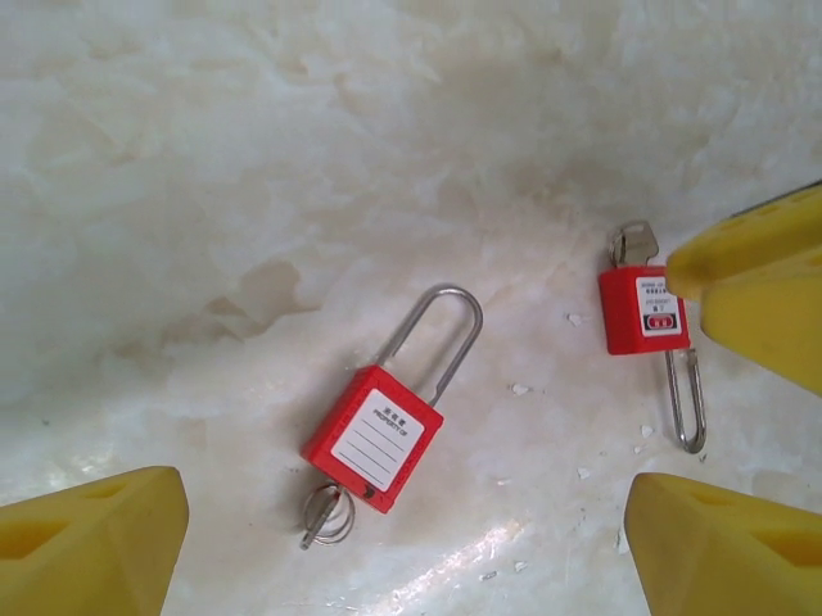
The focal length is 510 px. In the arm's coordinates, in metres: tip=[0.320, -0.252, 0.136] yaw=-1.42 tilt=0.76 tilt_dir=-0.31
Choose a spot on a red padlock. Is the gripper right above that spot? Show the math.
Red padlock: pixel (373, 436)
Where the gripper would land: (289, 453)
Error right in the image: about 0.028 m
Error up in the image: about 0.007 m
Image right, in the arm's axes = (cos(yaw), sin(yaw)) = (cos(-1.42), sin(-1.42)) = (0.150, -0.989)
Image up, in the arm's axes = (-sin(yaw), cos(yaw)) = (0.989, 0.150)
Move = error right * image right + error up * image up = 0.028 * (0.150, -0.989) + 0.007 * (0.989, 0.150) = (0.011, -0.027) m
New position = tip + move = (0.320, -0.252) + (0.011, -0.027) = (0.331, -0.279) m
Length of the move = sqrt(0.011^2 + (-0.027)^2) = 0.029 m
Lined up (within 0.02 m)? 0.029 >= 0.02, so no
